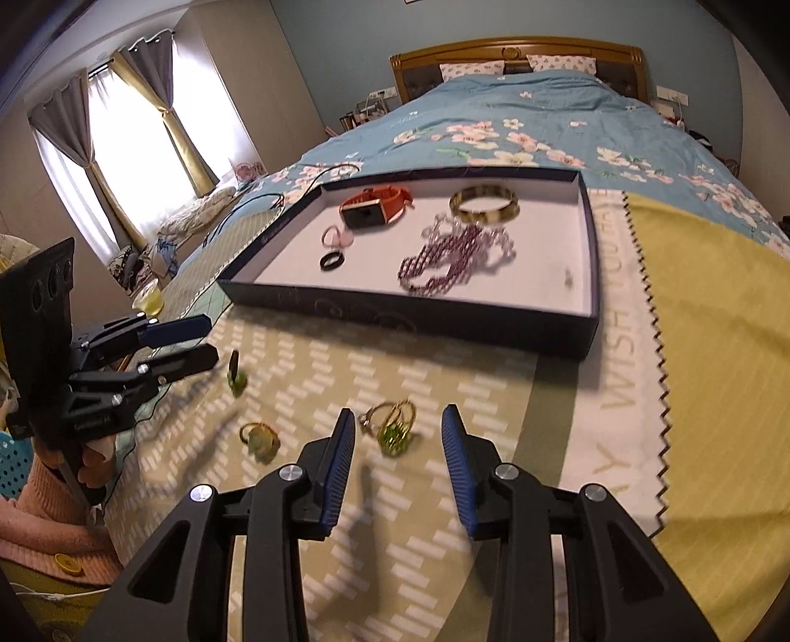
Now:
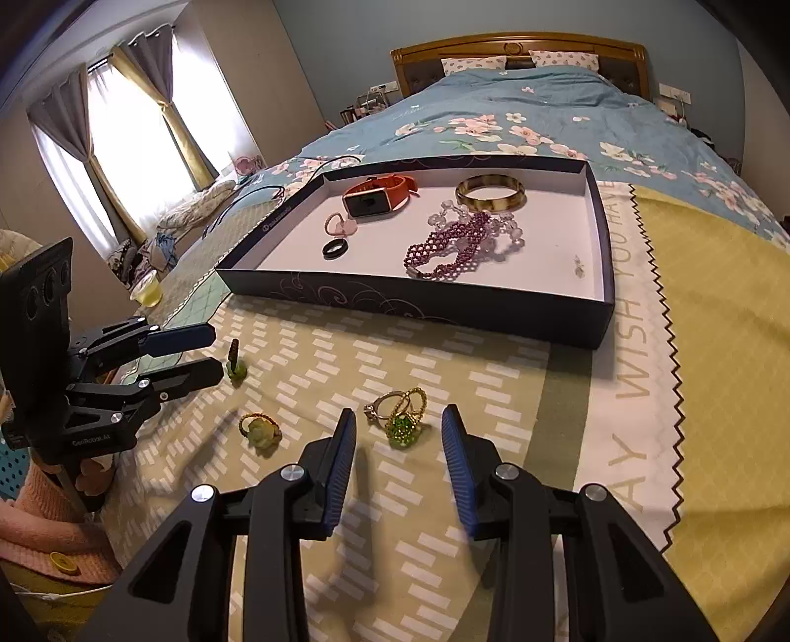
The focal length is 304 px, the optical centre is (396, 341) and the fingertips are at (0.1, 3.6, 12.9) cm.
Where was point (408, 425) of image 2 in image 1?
[399, 434]
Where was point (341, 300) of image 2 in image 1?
[337, 312]
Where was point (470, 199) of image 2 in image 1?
[463, 211]
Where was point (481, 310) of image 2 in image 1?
[470, 324]
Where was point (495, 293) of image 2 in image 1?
[484, 307]
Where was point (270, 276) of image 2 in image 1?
[269, 289]
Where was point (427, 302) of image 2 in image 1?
[419, 316]
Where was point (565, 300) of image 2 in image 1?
[552, 314]
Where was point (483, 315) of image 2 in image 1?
[472, 328]
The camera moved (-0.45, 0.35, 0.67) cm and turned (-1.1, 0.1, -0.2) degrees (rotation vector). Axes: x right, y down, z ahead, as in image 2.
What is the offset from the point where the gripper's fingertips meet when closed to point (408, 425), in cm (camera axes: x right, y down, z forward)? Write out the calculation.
Match in image 1: (399, 434)
Lens distortion: small
Corrected for the turn = (399, 434) rotated by (1.1, -0.1, 0.2) degrees = (398, 428)
Parallax in x = 398 − 408 = -10 px
Pixels from centre = 398 − 396 = 2 px
Depth = (focal length × move right − pixels from centre × move ahead) ÷ parallax = (304 × (-0.45) − 2 × 0.67) ÷ (-10) = (-136.8 − 1.34) ÷ (-10) = -138.14 ÷ (-10) = 13.8 cm
Right of the camera = (x − centre x) × depth ÷ focal length = (408 − 396) × 13.8 ÷ 304 = 0.5 cm
Down from the camera = (y − centre y) × depth ÷ focal length = (425 − 341) × 13.8 ÷ 304 = 3.8 cm
Offset = (right, down, depth) − fingertips = (0.5, 3.8, 13.8) − (0.1, 3.6, 12.9) = (0.4, 0.2, 0.9) cm
Between the fingers? maybe
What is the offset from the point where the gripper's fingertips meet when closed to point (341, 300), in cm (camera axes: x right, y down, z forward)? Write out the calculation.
Match in image 1: (337, 312)
Lens distortion: small
Corrected for the turn = (337, 312) rotated by (1.1, -0.1, 0.2) degrees = (336, 306)
Parallax in y = 306 − 300 = 6 px, too small to triangulate
Depth by eye ≈ 18.8 cm
Right of the camera = (x − centre x) × depth ÷ focal length = (341 − 396) × 18.8 ÷ 304 = -3.4 cm
Down from the camera = (y − centre y) × depth ÷ focal length = (300 − 341) × 18.8 ÷ 304 = -2.5 cm
Offset = (right, down, depth) − fingertips = (-3.4, -2.5, 18.8) − (0.1, 3.6, 12.9) = (-3.5, -6.1, 5.9) cm
Between the fingers? no
